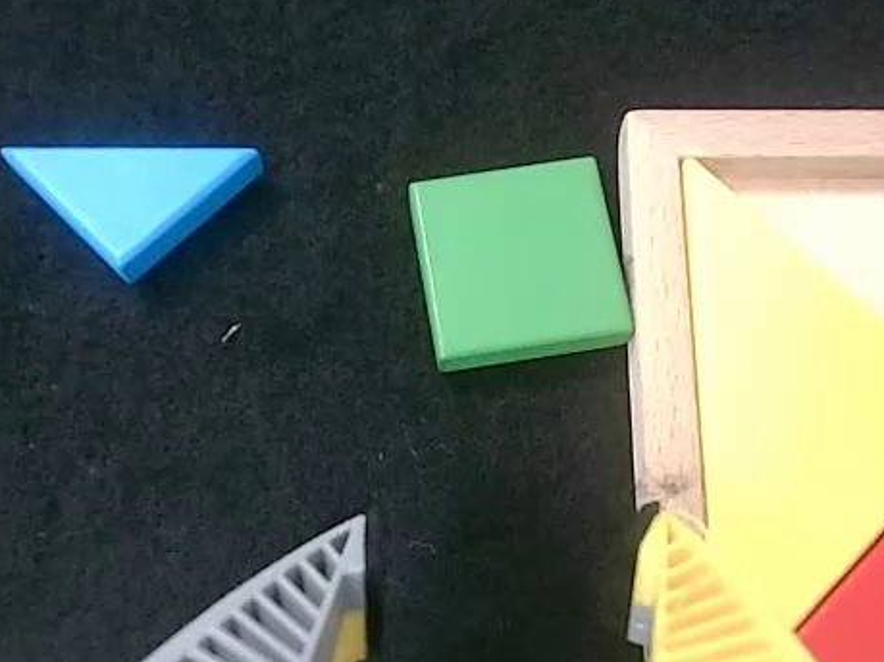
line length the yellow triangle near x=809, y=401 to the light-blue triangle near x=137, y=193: 5 inches
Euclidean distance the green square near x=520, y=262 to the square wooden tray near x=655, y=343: 1 inch
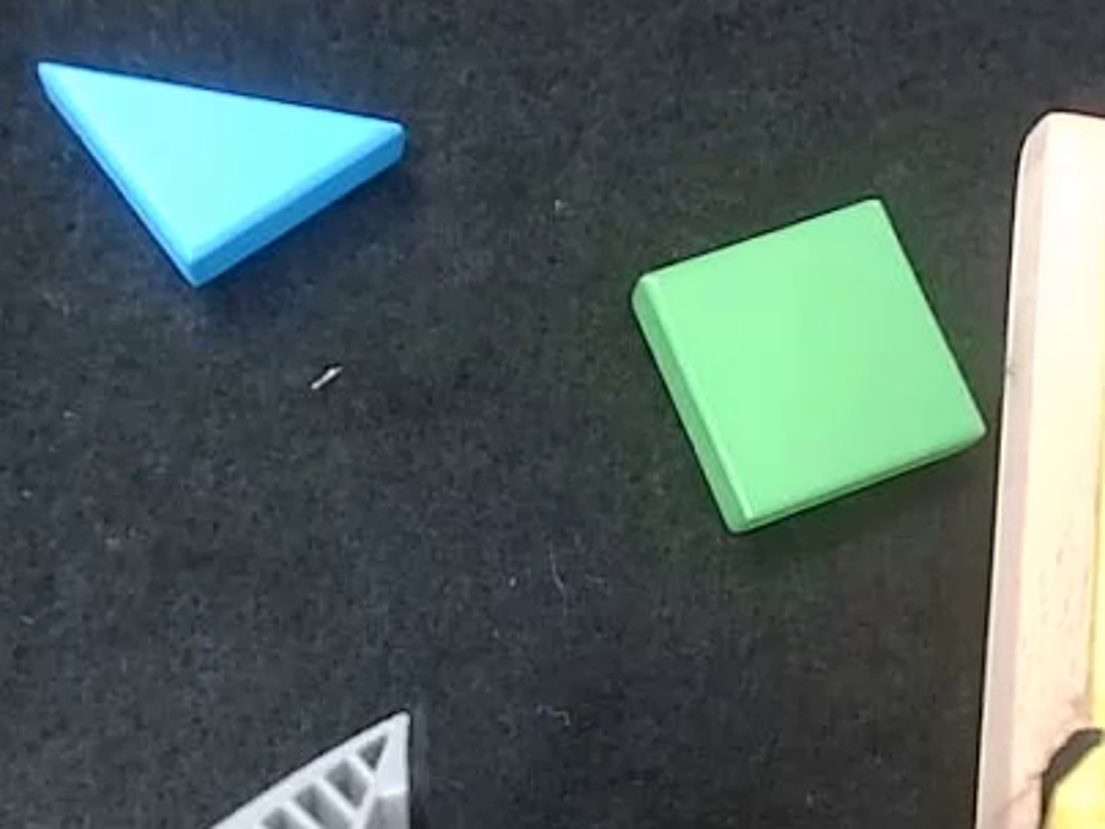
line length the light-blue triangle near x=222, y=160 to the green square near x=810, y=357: 3 inches
